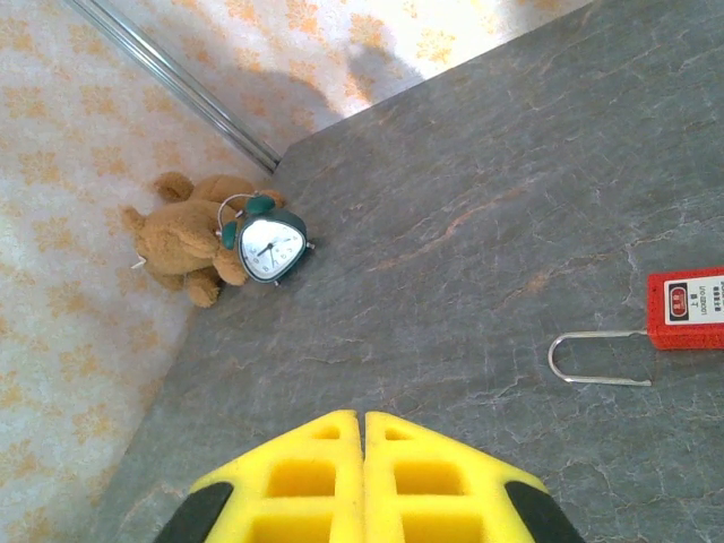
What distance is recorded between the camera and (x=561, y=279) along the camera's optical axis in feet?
1.00

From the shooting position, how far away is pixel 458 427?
29.7cm

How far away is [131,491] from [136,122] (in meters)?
0.55

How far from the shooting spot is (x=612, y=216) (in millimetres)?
307

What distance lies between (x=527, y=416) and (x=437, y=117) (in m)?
0.39

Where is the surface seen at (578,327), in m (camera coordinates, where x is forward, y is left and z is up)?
(0.280, -0.135, -0.038)

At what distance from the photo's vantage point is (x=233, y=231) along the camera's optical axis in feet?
1.74

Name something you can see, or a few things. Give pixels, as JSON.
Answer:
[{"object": "wire shackle", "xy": [595, 360]}]

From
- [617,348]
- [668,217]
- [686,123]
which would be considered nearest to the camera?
[617,348]

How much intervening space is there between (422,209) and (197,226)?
0.32m

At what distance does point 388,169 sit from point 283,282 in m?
0.20

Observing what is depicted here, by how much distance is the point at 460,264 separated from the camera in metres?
0.38

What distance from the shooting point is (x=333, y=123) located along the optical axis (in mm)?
753

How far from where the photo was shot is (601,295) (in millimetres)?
282

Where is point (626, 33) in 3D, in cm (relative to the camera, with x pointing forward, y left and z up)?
(40.0, -23.7, 21.4)

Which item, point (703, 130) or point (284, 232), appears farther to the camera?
point (284, 232)

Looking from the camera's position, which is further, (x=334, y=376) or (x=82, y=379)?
(x=82, y=379)

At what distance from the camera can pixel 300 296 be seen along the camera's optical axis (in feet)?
1.71
